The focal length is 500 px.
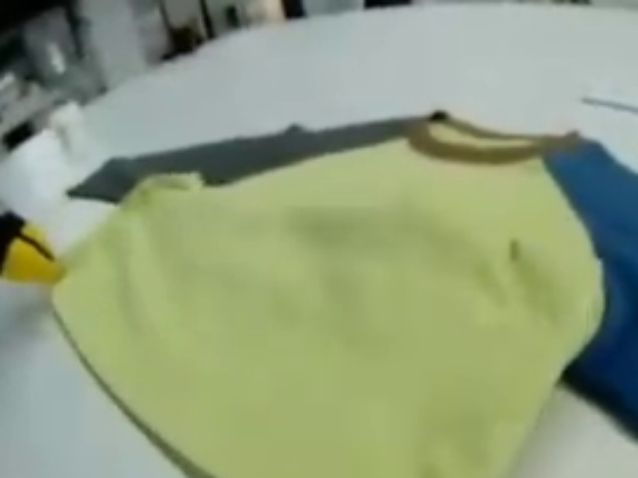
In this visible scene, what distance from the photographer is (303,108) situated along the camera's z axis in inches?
22.04

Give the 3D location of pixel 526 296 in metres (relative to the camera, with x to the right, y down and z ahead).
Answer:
(0.077, 0.021, 0.174)

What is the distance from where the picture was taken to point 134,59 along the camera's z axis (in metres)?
5.565

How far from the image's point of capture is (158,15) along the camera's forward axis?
5.553 m

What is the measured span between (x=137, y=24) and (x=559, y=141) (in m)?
6.292

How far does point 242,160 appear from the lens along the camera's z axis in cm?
45.7

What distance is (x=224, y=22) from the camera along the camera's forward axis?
5.684 m

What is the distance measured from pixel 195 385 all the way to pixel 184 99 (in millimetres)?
760

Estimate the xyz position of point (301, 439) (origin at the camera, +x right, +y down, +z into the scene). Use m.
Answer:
(-0.008, 0.069, 0.164)

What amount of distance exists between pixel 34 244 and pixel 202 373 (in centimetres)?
22.2

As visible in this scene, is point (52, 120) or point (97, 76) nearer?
point (52, 120)

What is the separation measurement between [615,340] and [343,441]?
0.111m

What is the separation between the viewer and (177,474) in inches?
7.15

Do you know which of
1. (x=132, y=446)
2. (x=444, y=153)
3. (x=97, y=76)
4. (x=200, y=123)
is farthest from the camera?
(x=97, y=76)

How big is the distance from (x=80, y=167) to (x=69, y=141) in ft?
0.841

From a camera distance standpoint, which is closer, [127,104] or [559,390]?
[559,390]

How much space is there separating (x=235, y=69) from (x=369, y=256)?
2.814ft

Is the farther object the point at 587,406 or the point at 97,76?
the point at 97,76

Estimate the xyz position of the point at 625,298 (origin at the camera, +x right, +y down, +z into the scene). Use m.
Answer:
(0.128, 0.022, 0.180)

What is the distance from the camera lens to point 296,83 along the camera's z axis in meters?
0.687

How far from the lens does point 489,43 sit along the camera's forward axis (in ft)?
2.141

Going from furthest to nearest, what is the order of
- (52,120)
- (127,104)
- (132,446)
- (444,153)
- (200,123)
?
(127,104) > (52,120) > (200,123) > (444,153) > (132,446)

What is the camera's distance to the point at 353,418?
0.162 meters
